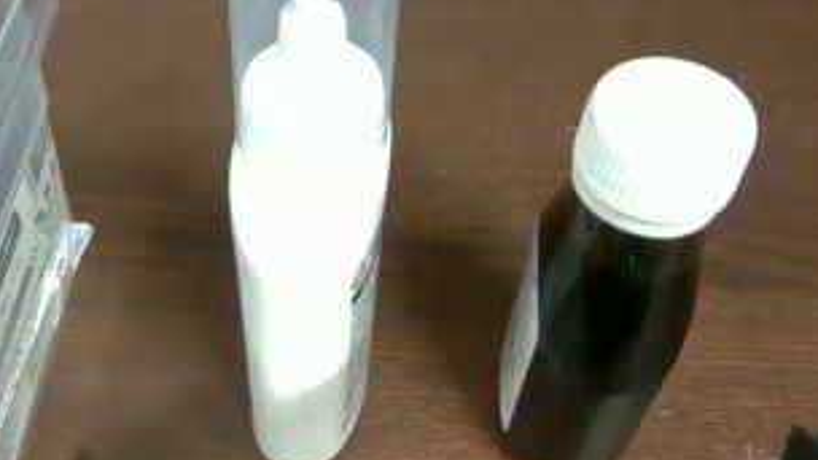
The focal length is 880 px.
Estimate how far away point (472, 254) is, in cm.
27.7
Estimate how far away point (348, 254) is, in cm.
16.9
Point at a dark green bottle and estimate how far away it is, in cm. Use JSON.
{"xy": [663, 149], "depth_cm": 15.4}
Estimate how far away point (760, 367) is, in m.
0.25
